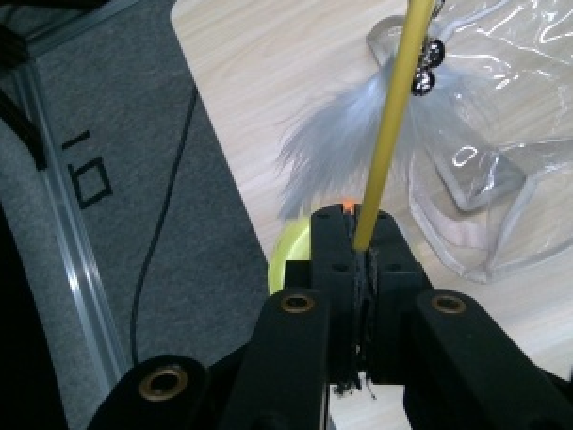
Relative to the camera, the spot at 204,172 sits at a depth of 113.9 centimetres.
The camera is separated from the spot at 455,206 by 38.5 centimetres.
In camera coordinates, the spot at 119,55 has a depth of 124.2 centimetres.
The vector from the spot at 204,172 to the spot at 428,376 has a length of 110.8 centimetres.
Along the camera's viewing axis, the spot at 217,259 is 110.3 centimetres out.
